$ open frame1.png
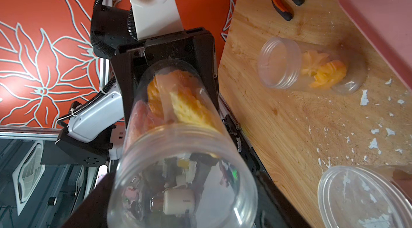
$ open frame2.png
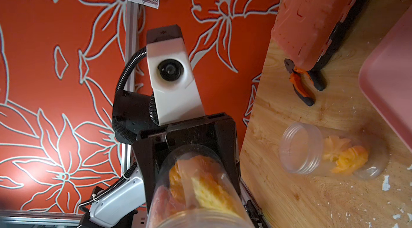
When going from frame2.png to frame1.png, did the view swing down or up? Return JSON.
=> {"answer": "down"}
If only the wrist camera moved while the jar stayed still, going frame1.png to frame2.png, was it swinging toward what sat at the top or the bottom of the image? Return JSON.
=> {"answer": "the top"}
